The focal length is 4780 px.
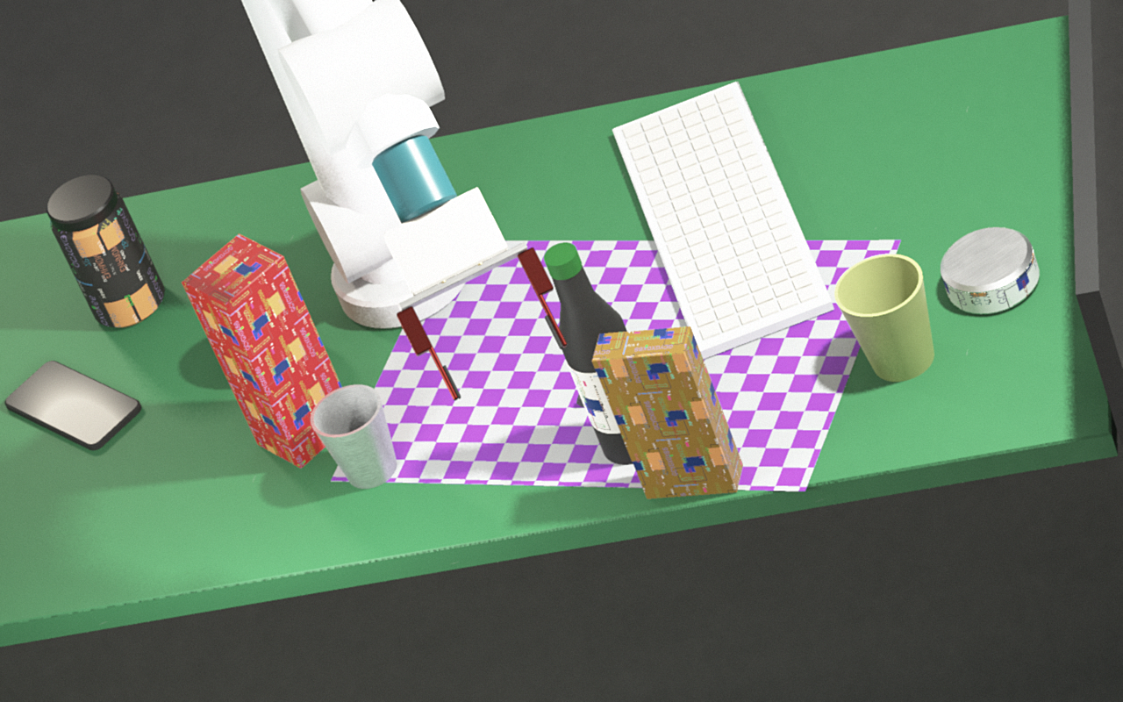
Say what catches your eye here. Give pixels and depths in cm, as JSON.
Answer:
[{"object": "box", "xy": [264, 345], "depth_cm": 432.3}, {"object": "keyboard", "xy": [721, 220], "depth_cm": 446.6}]

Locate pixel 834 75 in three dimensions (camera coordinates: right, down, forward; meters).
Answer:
(0.263, -0.265, 4.599)

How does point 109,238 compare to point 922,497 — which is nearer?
point 109,238

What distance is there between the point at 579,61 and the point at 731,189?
1287 millimetres

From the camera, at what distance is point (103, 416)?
14.881 feet

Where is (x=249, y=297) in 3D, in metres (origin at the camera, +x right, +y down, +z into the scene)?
(-0.280, -0.048, 4.291)

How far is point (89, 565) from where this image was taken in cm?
439.6

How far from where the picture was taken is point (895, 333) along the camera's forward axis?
4203mm

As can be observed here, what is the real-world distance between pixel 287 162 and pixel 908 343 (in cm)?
170.6

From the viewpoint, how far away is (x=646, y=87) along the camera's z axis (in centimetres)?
568.4

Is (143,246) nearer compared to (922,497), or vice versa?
(143,246)

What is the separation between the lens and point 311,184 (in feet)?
14.720

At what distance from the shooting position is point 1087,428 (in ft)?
13.572

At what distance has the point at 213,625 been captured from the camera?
5.212m

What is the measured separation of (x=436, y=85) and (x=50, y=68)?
2.157m

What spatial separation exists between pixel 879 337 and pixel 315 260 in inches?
26.46

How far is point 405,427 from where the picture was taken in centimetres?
440.5

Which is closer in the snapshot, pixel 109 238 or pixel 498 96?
pixel 109 238
